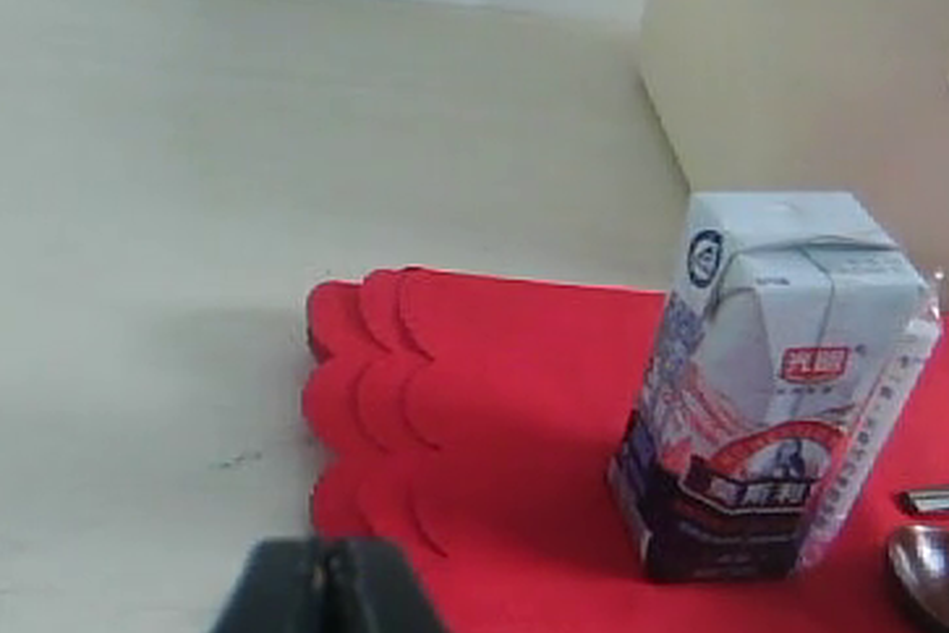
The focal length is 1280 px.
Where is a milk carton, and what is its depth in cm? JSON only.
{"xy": [796, 333], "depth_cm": 29.5}
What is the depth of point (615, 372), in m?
0.419
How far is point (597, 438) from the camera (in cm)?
39.3
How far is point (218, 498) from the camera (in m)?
0.374
